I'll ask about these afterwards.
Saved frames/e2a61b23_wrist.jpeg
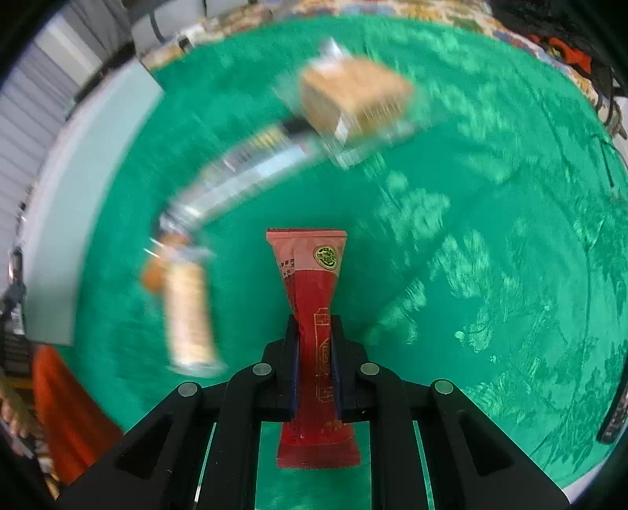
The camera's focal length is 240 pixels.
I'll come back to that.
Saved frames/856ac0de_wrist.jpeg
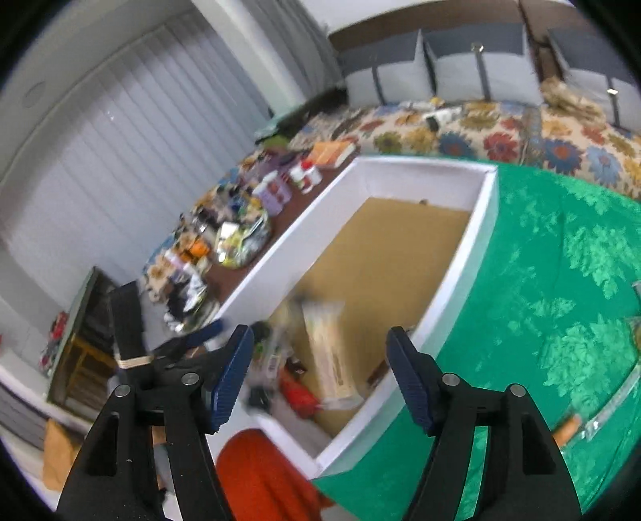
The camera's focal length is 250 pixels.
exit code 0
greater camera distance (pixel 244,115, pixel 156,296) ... pixel 244,115
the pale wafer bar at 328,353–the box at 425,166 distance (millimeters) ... 356
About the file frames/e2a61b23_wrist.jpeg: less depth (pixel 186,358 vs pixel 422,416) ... pixel 422,416
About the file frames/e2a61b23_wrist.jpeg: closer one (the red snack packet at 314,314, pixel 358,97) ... red snack packet at 314,314
